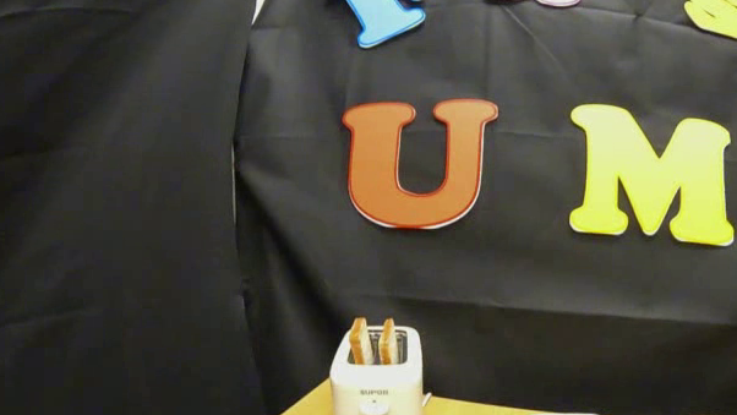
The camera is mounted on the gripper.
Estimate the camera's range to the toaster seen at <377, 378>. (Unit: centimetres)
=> approx. 41.9 centimetres
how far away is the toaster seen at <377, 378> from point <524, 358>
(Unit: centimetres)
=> approx. 35.9 centimetres
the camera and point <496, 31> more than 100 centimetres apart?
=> no
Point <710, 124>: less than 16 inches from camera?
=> no
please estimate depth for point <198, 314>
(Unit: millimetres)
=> approx. 768 millimetres
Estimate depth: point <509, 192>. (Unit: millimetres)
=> approx. 669 millimetres
